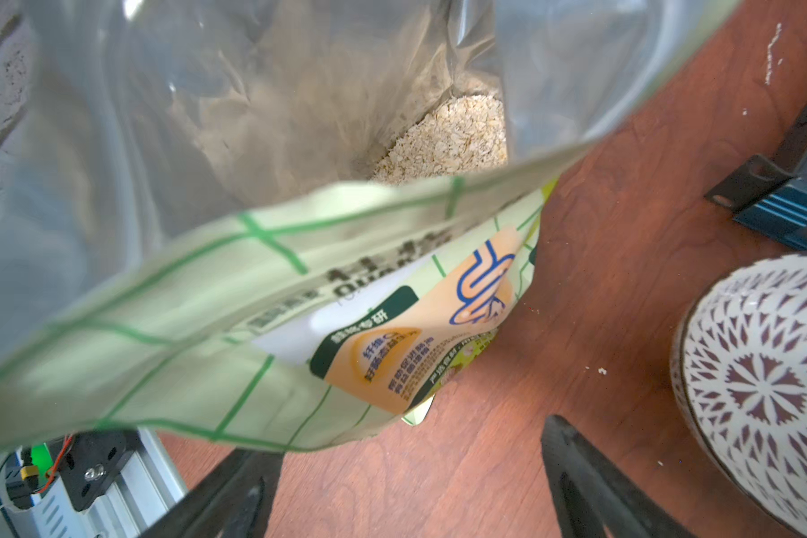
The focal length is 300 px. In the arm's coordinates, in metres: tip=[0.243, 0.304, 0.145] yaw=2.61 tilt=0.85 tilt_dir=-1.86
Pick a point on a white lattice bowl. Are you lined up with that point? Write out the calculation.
White lattice bowl: pixel (766, 353)
Spot straight below the gripper: (465, 408)
Gap right in the picture ≈ 0.135 m
Gap up in the picture ≈ 0.027 m
Picture right, in the arm's axes = (cos(yaw), sin(yaw)) = (cos(2.61), sin(2.61)) = (-0.862, 0.507)
Picture up, in the arm's axes = (-sin(yaw), cos(yaw)) = (-0.507, -0.862)
Move = gap right * picture right + gap up * picture up = 0.135 * (-0.862, 0.507) + 0.027 * (-0.507, -0.862) = (-0.130, 0.045) m
New position = tip + move = (0.243, 0.304) + (-0.130, 0.045) = (0.113, 0.349) m
Distance to move = sqrt((-0.130)^2 + 0.045^2) = 0.138 m
Lined up (within 0.02 m)? 0.138 >= 0.02, so no
